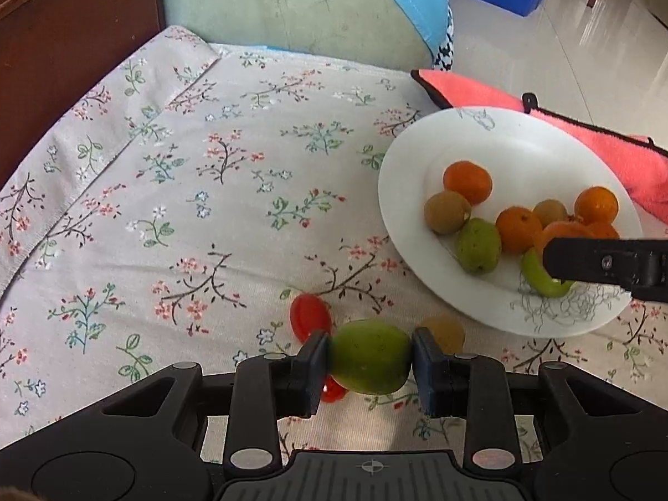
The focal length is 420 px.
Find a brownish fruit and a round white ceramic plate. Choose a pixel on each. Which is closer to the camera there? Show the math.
Brownish fruit: at (448, 210), depth ≈ 24.8 cm
Round white ceramic plate: at (534, 162), depth ≈ 31.3 cm
Compare the depths: 24.8 < 31.3
Closer to the camera: brownish fruit
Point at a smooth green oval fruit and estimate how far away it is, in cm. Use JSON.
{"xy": [534, 280], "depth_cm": 23.3}
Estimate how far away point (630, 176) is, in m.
0.303
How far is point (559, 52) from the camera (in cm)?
130.4
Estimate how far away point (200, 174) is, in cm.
27.9
